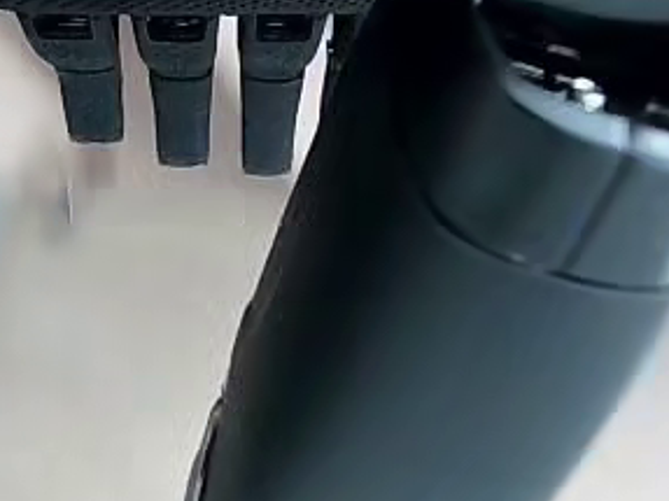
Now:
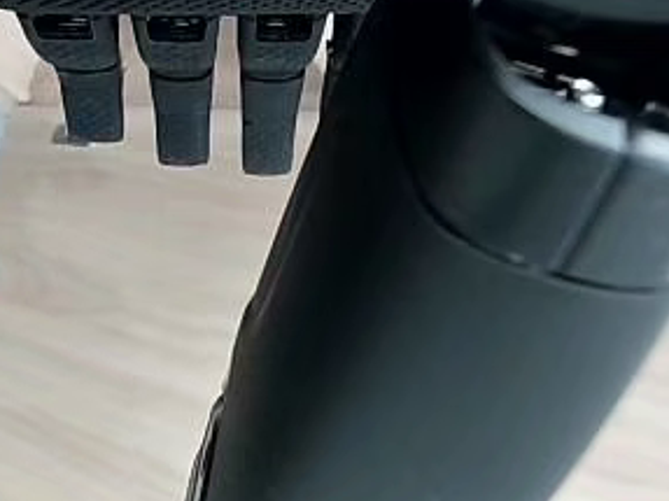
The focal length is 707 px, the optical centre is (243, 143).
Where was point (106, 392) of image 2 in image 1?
[71, 467]
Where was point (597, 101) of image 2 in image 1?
on the gripper
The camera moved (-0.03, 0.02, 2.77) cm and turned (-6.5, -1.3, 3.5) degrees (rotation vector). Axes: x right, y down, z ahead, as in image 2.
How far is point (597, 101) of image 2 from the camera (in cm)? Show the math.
Same point in image 1: it moves with the camera, so can't triangulate
Depth by eye: about 5.2 cm
